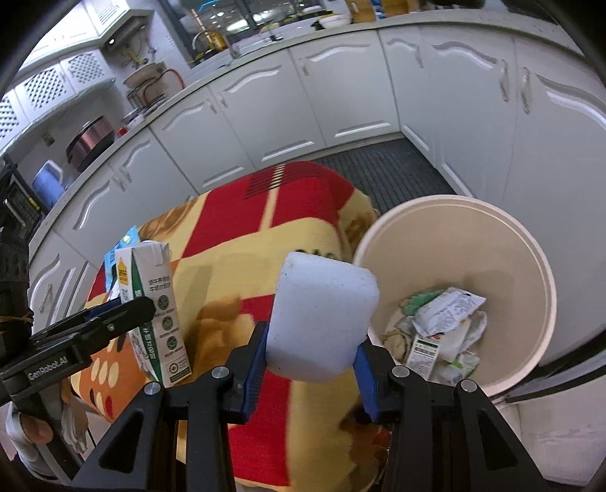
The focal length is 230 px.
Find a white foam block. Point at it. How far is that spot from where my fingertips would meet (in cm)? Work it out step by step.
Where the fingertips would meet: pixel (306, 333), depth ~ 12.9 cm
White foam block: pixel (322, 318), depth ~ 9.0 cm
Forward = object depth - fingertip depth = 9.0 - 12.9 = -3.9 cm
Right of the fingertips ~ 0.6 cm
Down from the fingertips ~ -1.7 cm
Straight-line distance = sqrt(forward**2 + right**2 + down**2) = sqrt((-3.9)**2 + 0.6**2 + (-1.7)**2) = 4.3 cm
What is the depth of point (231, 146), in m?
1.213
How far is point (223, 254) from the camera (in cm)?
25.6
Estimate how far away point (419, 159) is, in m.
1.012
